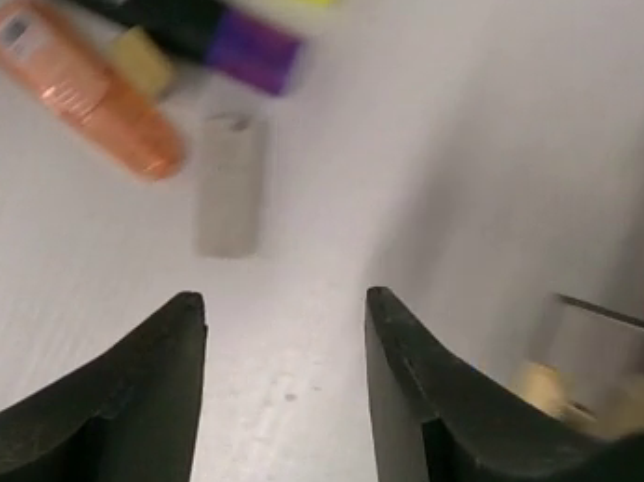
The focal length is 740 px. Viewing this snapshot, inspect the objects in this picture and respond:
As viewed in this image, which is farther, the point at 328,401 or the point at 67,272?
the point at 328,401

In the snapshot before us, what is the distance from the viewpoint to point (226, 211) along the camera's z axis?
0.286 meters

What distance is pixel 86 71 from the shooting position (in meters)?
0.267

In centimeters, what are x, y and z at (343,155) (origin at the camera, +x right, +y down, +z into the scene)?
(0.9, -3.5, 29.8)

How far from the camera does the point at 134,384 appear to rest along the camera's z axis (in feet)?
0.315

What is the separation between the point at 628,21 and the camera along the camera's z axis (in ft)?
1.022

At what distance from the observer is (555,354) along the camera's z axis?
321mm

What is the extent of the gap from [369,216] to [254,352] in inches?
2.85

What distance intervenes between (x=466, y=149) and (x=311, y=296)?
8.8 cm

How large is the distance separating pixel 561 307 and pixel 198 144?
16.9 cm

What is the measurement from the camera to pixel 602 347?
1.064 feet

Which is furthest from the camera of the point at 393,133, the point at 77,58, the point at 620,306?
the point at 620,306

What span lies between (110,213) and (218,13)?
0.087 meters

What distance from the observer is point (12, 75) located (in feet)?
0.874

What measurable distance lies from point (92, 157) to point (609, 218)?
21.8cm

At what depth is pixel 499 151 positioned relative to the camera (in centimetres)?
30.8

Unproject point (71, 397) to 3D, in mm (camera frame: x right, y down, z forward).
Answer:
(-31, 19, 91)

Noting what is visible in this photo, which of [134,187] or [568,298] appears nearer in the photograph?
[134,187]

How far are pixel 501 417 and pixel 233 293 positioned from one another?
8.66 inches

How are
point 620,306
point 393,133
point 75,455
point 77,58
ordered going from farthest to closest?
1. point 620,306
2. point 393,133
3. point 77,58
4. point 75,455

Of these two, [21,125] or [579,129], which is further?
[579,129]

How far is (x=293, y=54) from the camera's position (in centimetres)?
27.6

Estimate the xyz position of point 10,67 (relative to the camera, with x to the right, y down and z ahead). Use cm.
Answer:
(-11.4, -6.3, 26.4)
